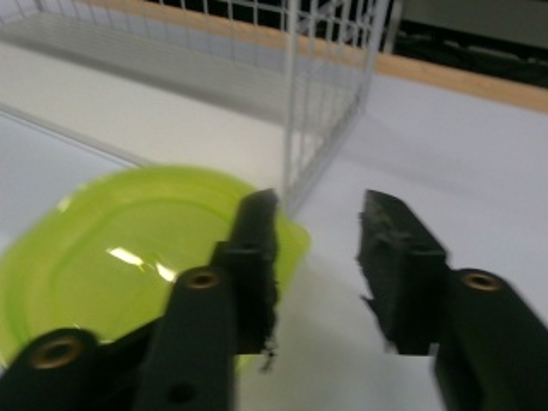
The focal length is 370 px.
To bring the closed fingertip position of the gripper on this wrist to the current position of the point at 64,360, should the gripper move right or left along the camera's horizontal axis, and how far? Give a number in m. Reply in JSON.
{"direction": "left", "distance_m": 0.043}

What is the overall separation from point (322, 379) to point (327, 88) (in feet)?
0.791

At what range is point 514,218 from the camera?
23.7 cm

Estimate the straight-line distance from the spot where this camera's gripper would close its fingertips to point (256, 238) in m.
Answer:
0.035

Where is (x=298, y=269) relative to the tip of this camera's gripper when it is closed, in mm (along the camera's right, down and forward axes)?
(3, 30, 97)

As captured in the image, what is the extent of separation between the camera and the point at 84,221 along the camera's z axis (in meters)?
0.157

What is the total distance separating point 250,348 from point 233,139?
0.675 feet

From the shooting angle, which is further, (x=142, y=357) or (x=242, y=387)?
(x=242, y=387)

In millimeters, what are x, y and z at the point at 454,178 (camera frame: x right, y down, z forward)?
(130, -19, 264)

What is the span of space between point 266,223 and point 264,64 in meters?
0.302

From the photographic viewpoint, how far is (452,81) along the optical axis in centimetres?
40.3

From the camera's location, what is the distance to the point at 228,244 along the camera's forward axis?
3.15 inches

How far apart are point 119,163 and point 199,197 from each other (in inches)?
5.36

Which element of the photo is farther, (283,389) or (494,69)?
(494,69)

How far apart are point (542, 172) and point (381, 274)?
0.838 feet

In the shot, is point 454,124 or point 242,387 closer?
point 242,387

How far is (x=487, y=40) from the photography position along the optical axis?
1.618 m

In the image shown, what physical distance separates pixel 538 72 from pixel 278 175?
6.233 feet

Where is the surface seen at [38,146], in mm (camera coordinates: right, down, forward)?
(-180, -45, 287)

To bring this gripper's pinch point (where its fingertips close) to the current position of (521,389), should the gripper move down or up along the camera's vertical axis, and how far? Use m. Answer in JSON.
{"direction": "down", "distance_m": 0.018}

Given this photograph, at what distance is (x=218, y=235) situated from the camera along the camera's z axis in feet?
0.504

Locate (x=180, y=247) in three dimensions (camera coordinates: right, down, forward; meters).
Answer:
(-0.038, 0.017, 0.151)

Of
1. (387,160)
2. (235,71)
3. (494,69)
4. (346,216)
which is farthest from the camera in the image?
(494,69)

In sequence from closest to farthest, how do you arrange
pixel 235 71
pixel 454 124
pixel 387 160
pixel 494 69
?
pixel 387 160 < pixel 454 124 < pixel 235 71 < pixel 494 69

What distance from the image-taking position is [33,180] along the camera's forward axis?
0.259 metres

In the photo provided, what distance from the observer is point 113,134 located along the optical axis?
0.904 feet

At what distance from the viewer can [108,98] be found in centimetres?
30.9
